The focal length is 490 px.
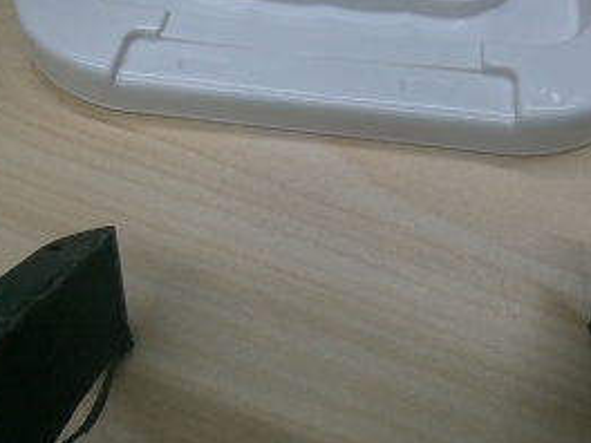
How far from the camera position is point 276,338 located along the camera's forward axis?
97 mm

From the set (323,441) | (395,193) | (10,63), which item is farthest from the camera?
(10,63)

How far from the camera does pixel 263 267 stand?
0.341ft

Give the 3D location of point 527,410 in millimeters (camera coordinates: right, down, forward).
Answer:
(43, 35, 89)

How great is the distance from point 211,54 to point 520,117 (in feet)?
0.239

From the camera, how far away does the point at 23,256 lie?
0.107m

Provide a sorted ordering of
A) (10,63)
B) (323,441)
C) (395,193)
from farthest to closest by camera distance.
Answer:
(10,63) > (395,193) > (323,441)

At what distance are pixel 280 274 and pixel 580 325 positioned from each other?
0.062 meters

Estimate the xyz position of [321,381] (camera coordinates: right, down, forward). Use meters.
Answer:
(0.005, 0.030, 0.093)

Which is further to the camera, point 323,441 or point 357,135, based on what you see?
point 357,135

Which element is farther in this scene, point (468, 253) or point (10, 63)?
point (10, 63)

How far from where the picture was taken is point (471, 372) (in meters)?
0.093

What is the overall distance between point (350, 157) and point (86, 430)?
3.06 inches

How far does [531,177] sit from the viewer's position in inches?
4.37

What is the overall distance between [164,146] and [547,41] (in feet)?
0.333

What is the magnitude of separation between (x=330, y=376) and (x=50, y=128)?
0.090 meters

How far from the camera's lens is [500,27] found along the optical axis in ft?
0.409

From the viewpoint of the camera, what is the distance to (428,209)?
4.26 inches

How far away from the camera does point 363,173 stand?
11.3 cm

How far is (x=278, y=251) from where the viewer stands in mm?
105

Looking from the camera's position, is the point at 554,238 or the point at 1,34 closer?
the point at 554,238

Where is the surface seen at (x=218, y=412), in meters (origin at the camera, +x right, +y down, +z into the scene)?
(-0.014, 0.036, 0.091)

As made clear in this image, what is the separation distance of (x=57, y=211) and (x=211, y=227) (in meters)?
0.036
